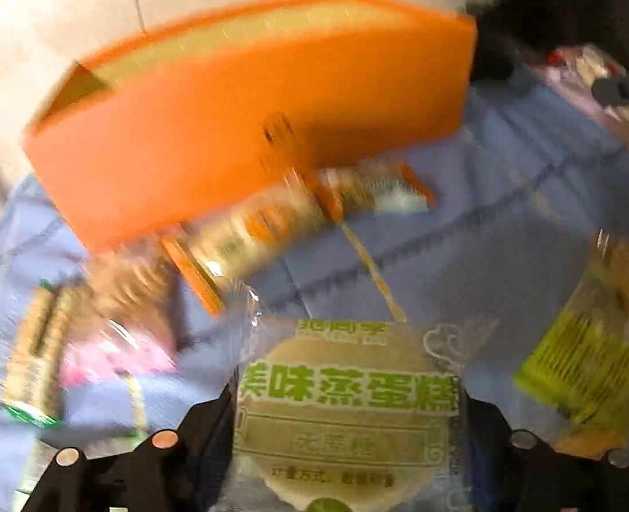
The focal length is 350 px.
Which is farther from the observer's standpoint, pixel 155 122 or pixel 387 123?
pixel 387 123

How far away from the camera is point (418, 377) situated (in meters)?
0.085

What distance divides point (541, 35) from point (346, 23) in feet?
0.920

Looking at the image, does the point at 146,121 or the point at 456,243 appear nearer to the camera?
the point at 146,121

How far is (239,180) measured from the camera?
0.241m

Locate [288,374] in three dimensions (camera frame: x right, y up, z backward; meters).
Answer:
(-0.007, -0.031, -0.090)

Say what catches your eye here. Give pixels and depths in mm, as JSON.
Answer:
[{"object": "orange box", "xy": [246, 136], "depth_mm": 217}, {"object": "blue cloth", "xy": [492, 250], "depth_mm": 221}]

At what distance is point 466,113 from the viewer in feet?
1.103

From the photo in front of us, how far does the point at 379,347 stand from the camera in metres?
0.092

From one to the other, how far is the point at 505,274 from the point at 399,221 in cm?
8.2

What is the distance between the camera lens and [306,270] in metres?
0.221

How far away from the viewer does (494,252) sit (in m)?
0.220

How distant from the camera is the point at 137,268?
0.202 metres

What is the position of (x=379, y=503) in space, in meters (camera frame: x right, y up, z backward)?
(0.015, -0.059, -0.068)

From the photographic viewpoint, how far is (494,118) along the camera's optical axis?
1.089 feet

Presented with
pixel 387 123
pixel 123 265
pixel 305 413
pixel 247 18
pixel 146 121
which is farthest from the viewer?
pixel 247 18

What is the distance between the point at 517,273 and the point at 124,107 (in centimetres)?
26.4

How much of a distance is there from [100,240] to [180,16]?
287 mm
